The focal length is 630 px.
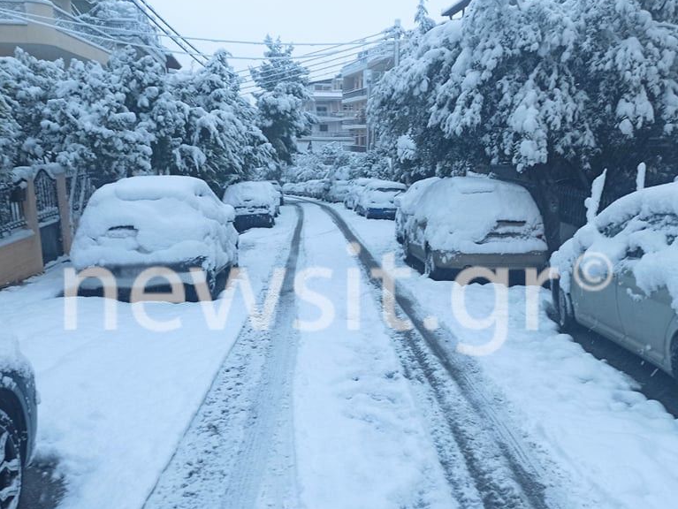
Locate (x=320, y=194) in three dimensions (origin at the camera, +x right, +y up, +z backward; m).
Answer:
(-1.37, 4.40, -46.89)

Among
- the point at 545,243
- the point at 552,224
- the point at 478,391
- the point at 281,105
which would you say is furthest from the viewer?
the point at 281,105

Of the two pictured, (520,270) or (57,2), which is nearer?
(520,270)

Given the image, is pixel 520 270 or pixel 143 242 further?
pixel 520 270

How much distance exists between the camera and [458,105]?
11410 mm

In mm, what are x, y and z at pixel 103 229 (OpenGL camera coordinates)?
(-3142, 335, -8447)

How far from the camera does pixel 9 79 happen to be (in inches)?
431

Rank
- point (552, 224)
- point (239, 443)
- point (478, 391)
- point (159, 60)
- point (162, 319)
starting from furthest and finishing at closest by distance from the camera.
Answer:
1. point (159, 60)
2. point (552, 224)
3. point (162, 319)
4. point (478, 391)
5. point (239, 443)

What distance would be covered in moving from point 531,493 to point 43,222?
432 inches

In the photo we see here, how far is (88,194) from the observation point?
52.8ft

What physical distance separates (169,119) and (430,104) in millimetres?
6491

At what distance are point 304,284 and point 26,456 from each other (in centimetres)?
706

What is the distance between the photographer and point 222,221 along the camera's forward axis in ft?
34.4

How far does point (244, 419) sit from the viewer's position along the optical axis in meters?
4.93

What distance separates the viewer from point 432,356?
650cm

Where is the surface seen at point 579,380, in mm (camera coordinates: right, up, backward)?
(2183, -1144, -5688)

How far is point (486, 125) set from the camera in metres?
11.7

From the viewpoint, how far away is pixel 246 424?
4819mm

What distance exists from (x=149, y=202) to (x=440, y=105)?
6068 millimetres

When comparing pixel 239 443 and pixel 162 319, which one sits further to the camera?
pixel 162 319

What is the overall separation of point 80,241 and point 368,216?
54.0 feet

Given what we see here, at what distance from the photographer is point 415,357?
644cm

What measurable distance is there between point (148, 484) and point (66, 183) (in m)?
11.4
